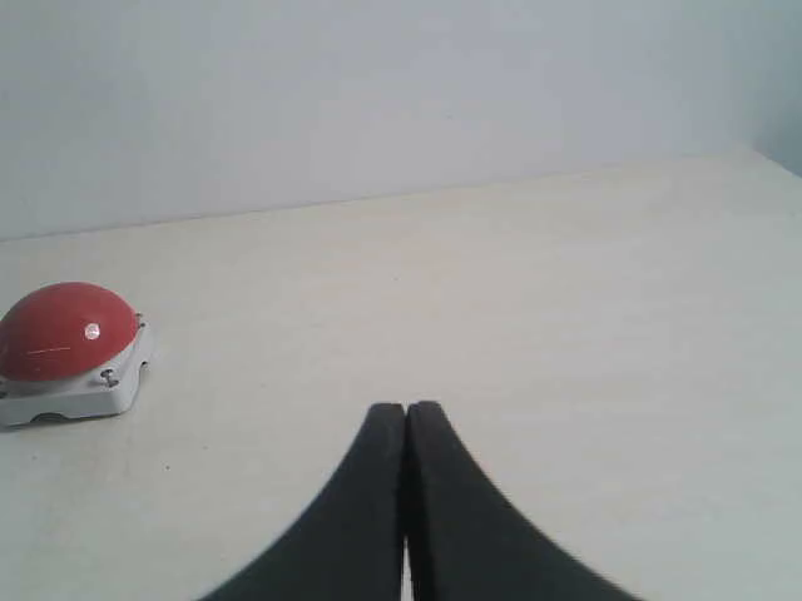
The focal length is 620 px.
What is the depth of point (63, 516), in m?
0.35
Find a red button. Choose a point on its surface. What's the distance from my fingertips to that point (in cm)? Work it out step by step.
Where the fingertips would meet: pixel (406, 449), depth ≈ 12.0 cm
Red button: pixel (69, 352), depth ≈ 40.3 cm
Forward = object depth - fingertip depth = 40.3 - 12.0 = 28.3 cm
Right of the fingertips ≈ -21.4 cm
Down from the fingertips ≈ 1.5 cm
Distance = sqrt(forward^2 + right^2 + down^2) = sqrt(28.3^2 + (-21.4)^2 + 1.5^2) = 35.5 cm
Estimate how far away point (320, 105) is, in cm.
62.8
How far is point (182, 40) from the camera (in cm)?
58.6
